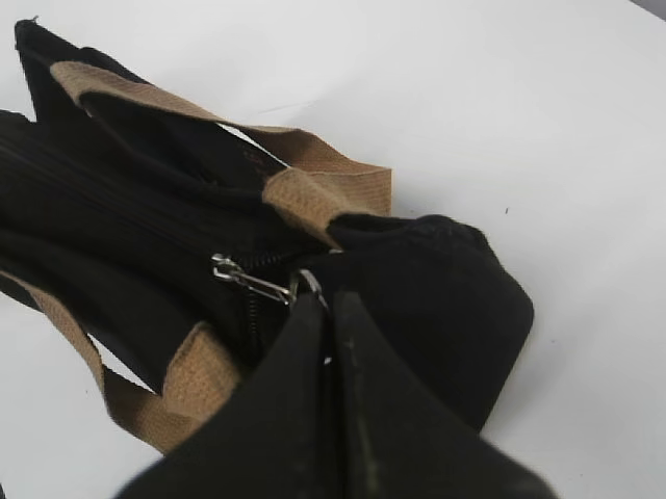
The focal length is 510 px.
1. For this image, determine the depth of pixel 536,221. Tell me briefly.
Close to 31.2 centimeters.
2. Measure the straight-line distance from pixel 639,295 to pixel 415,461. Tell me briefly.
Around 27.0 centimeters, point to point.
3. Tell me the distance from the viewpoint to pixel 480,27. Tell me briefly.
It's roughly 36.9 centimeters from the lens.
4. Range to pixel 415,461? Tell me briefly.
6.1 centimeters.
5. Can you measure pixel 480,27 to pixel 164,150? Tell me briefly.
My estimate is 25.9 centimeters.
6. Which object lies further away from the lens, pixel 164,150 or pixel 301,347? Tell me briefly.
Pixel 164,150, it's more distant.
